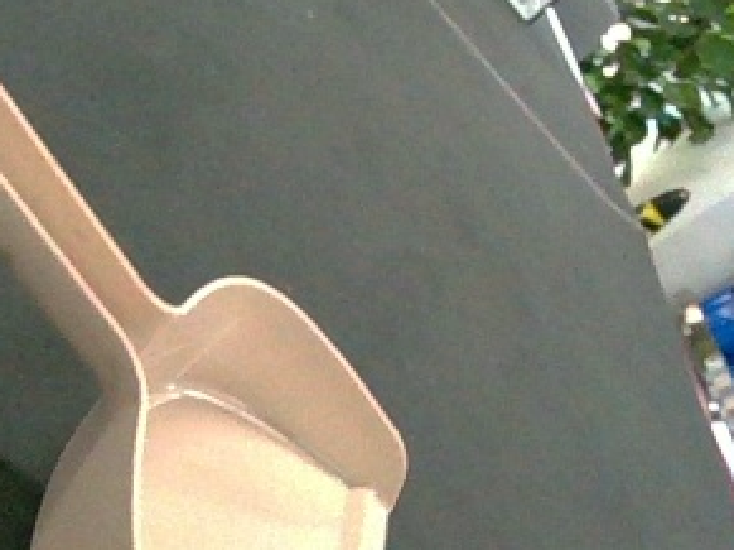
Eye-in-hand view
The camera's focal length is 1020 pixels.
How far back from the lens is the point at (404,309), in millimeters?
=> 661 millimeters
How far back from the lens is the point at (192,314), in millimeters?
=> 321 millimeters
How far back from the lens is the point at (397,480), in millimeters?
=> 452 millimeters
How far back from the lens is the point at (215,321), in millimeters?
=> 355 millimeters
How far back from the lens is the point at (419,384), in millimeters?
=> 607 millimeters
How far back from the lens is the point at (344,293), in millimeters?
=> 598 millimeters
